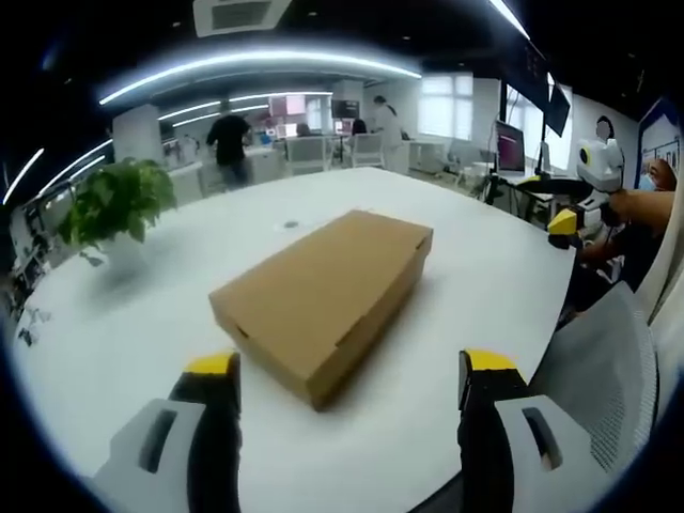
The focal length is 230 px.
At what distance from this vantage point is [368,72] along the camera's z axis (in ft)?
14.23

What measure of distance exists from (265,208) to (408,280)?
565 millimetres

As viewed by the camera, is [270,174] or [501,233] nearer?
[501,233]

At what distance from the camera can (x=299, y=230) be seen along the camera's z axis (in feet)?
1.82

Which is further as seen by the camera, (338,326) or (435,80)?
(435,80)

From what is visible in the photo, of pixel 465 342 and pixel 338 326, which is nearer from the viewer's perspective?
pixel 338 326

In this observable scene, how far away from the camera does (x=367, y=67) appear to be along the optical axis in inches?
160.85

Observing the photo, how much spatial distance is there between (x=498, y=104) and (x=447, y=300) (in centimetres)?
510.9

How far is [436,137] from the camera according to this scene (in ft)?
14.71

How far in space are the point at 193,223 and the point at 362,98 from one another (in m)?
6.53

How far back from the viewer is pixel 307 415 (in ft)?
0.62

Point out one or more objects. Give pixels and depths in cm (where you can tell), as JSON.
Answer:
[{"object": "white round table", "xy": [470, 279], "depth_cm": 37.7}, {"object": "closed brown cardboard shoe box", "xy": [321, 301], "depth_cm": 21.6}, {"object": "potted green plant", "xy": [112, 208]}]

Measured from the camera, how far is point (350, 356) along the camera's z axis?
20.6cm

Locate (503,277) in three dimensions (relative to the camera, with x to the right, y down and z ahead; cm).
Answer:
(30.8, 4.5, 37.5)

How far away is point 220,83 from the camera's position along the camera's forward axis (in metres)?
3.46

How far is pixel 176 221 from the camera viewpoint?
2.193 ft

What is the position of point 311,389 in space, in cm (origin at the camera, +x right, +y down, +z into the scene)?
(-3.2, 11.0, 16.0)

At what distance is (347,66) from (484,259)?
5.71 metres
